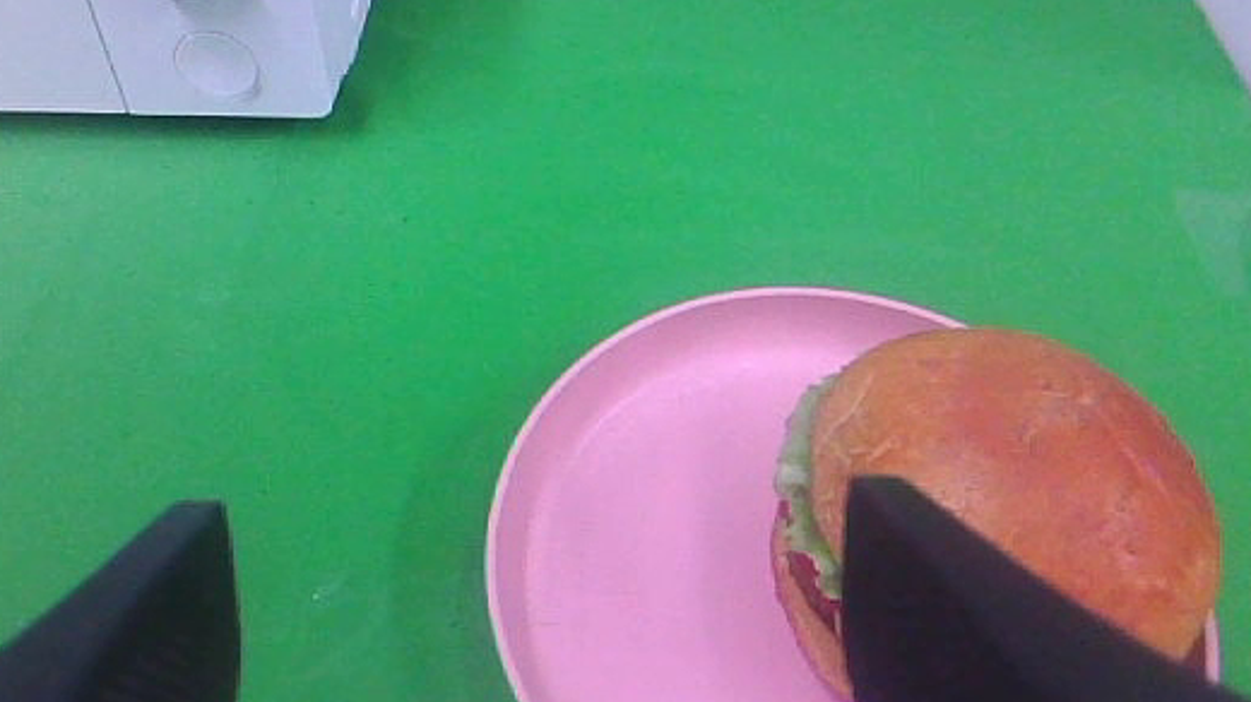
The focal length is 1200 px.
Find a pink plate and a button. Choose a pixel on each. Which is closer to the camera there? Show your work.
Pink plate: pixel (662, 683), depth ~ 37.3 cm
Button: pixel (220, 66), depth ~ 50.9 cm
Comparison: 37.3 < 50.9
Answer: pink plate
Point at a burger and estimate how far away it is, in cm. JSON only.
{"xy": [1021, 433], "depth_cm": 31.9}
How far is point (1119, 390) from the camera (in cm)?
33.4
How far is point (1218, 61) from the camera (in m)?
0.580
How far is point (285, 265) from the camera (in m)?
0.493
